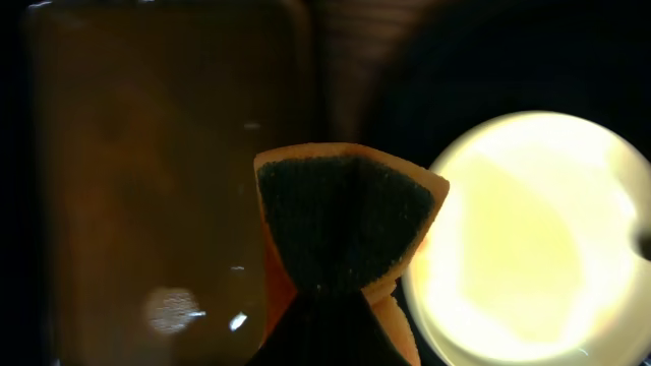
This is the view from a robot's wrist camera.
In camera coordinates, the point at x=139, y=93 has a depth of 20.6 cm.
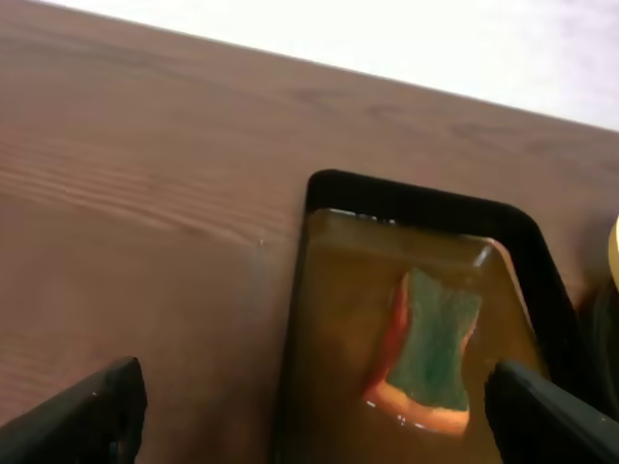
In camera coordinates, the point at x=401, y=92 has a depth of 54.4 cm.
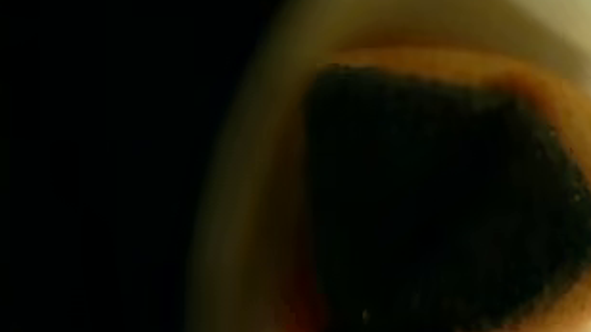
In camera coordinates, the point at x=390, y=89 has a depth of 9.9 cm.
